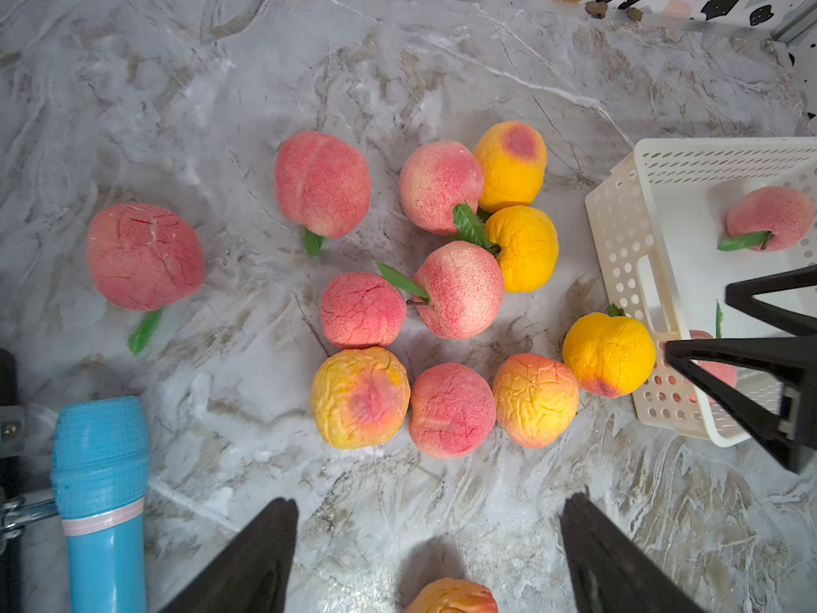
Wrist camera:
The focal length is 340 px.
### In terms of width, is the pink-red peach at (321, 169) smaller than 0.1m?
yes

### Relative to the pink peach at (454, 407), how far left/right, up/down and forward/back is the white basket at (706, 171), using the camera's directions? A rough figure will do.
0.30m right / 0.21m up / 0.15m forward

### Does moving the white basket at (706, 171) to where the pink-red peach at (321, 169) is mean moving it farther from the camera or closer to the camera?
closer

### Can you confirm whether the pink peach at (454, 407) is wider than 0.029m?
yes

